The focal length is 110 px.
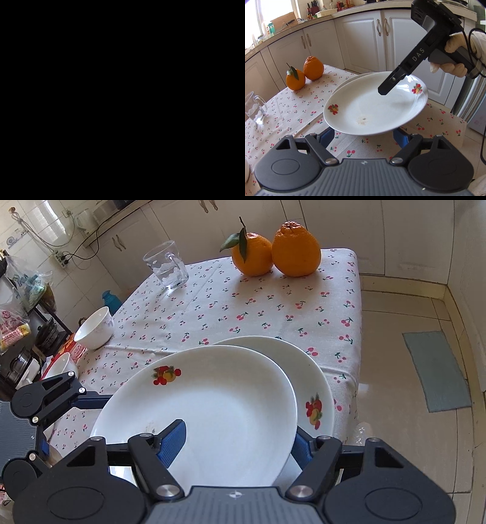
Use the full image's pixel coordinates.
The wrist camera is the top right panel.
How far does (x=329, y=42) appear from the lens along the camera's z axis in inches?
42.95

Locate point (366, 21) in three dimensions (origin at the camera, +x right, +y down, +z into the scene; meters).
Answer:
(0.020, -0.660, 0.757)

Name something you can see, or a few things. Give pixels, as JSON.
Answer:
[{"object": "glass mug", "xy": [255, 107]}]

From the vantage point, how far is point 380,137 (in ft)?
0.640

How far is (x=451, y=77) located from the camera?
1.945 ft

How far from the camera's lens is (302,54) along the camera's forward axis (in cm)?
93.3

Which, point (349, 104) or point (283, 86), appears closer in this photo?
point (349, 104)

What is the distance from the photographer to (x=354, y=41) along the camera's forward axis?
101.0 centimetres

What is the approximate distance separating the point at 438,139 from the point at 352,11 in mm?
1041

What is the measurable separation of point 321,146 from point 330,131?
48 mm

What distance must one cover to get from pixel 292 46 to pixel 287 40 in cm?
8.5

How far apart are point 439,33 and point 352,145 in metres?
0.228

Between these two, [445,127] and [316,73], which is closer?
[445,127]

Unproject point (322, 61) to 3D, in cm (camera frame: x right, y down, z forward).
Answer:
(-46.7, -44.7, 114.1)

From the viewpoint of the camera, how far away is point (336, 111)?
0.174 metres

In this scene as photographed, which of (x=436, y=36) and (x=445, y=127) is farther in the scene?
(x=445, y=127)

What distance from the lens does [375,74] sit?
228 millimetres

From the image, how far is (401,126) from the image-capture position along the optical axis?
0.204 metres
